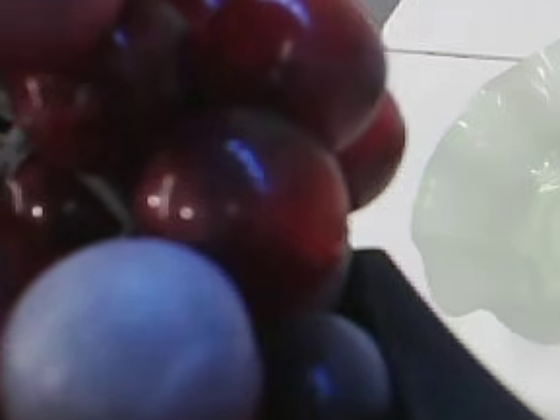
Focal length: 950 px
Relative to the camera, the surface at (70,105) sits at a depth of 8 cm.
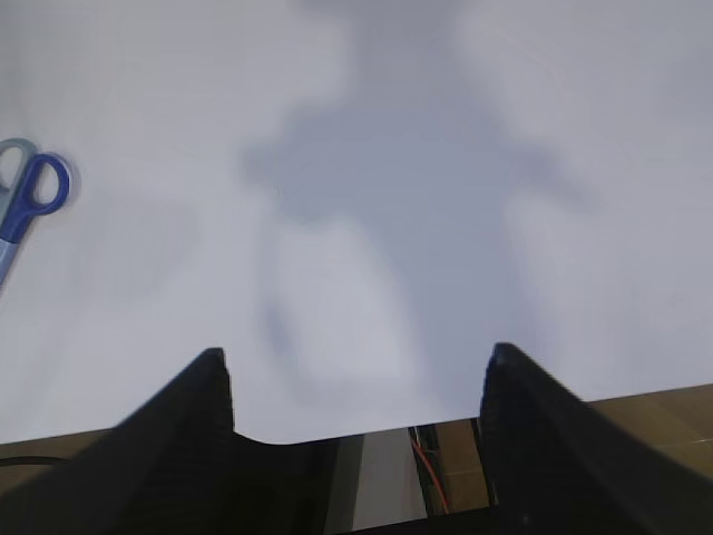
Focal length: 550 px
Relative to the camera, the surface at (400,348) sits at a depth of 30 cm.
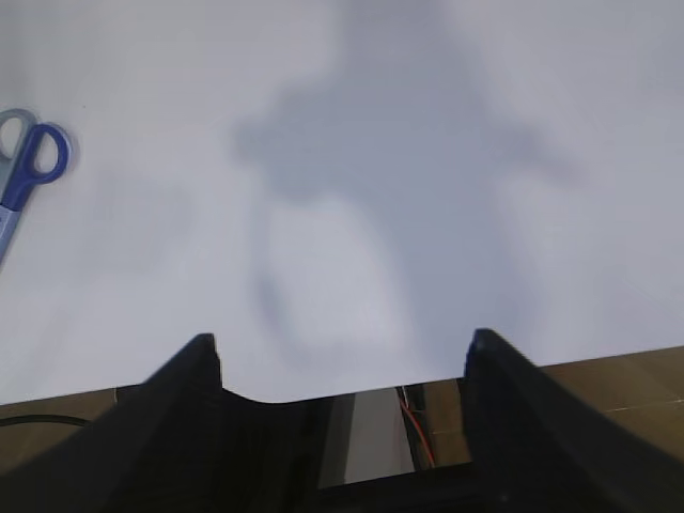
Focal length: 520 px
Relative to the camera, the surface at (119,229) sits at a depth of 31 cm.
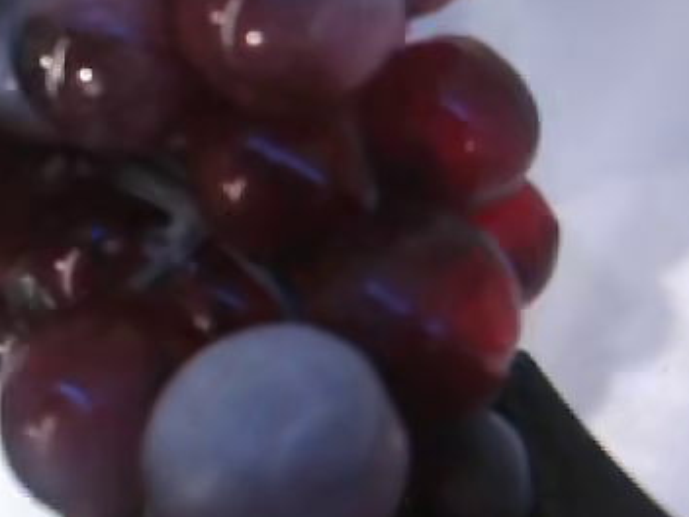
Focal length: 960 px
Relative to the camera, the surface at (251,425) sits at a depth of 7 cm.
